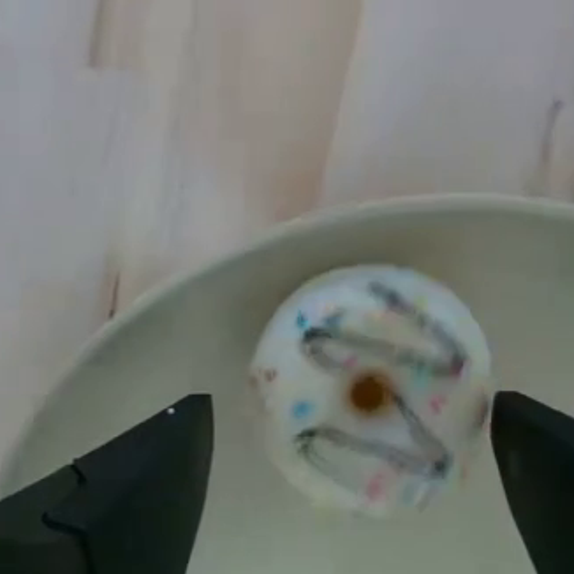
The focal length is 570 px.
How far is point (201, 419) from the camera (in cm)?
9.6
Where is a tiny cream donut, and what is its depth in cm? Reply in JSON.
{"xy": [368, 367], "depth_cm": 10.7}
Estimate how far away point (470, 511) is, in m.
0.128
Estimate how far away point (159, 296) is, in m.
0.106
